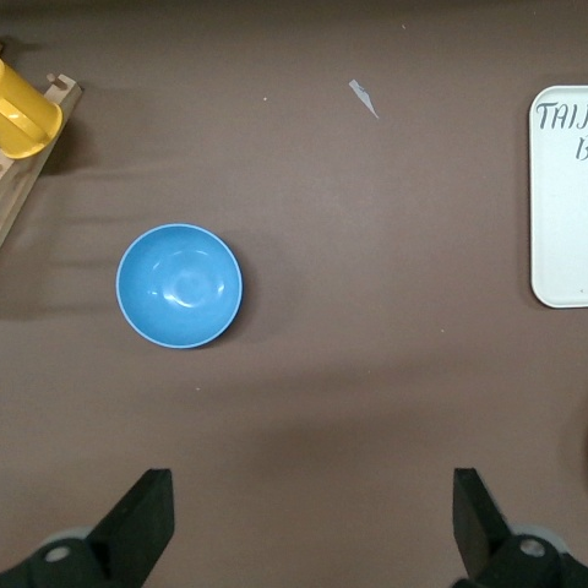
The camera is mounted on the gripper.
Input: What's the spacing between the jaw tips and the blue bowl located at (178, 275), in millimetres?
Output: I estimate 431 millimetres.
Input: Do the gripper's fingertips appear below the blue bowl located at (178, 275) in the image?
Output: Yes.
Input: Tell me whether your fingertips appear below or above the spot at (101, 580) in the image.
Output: The fingertips appear above the spot at (101, 580) in the image.
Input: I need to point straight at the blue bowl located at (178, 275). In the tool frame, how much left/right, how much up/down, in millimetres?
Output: It's 181 millimetres to the left and 57 millimetres up.
